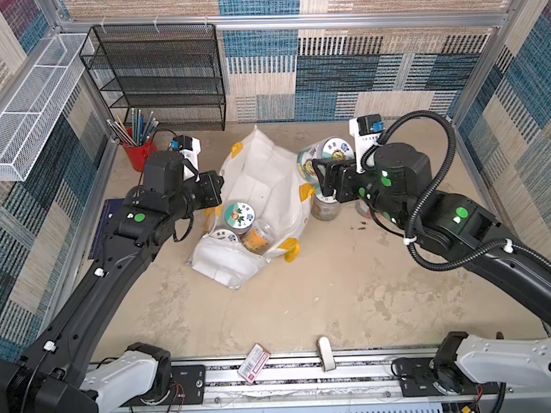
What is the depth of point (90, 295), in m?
0.45
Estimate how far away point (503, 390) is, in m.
0.74
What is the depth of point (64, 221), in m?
0.98
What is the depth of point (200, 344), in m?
0.81
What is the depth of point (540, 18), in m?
0.87
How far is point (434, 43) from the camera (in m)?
1.05
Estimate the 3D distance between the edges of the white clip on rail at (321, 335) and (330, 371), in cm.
6.9
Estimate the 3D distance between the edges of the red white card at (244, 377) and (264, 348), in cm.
6.9
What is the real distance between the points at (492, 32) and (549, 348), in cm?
83.6
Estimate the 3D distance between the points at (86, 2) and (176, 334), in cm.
85.1
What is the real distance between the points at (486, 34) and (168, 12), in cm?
89.2
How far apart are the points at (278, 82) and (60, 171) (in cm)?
68.0
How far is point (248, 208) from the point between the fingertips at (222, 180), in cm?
17.0
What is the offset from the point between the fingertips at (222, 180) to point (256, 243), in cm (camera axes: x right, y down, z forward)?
7.0, 15.5, 7.9
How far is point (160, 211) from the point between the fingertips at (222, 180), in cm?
21.9
